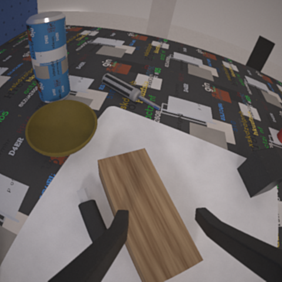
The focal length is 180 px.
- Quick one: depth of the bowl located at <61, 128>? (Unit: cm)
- about 22.9 centimeters
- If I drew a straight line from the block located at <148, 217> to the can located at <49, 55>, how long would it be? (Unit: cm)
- about 22.0 centimeters
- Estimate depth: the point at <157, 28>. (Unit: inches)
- about 59.9 inches
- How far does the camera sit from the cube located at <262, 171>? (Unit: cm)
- about 18.5 centimeters
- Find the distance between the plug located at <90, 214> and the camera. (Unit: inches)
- about 6.2 inches
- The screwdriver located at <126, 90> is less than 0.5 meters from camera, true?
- yes
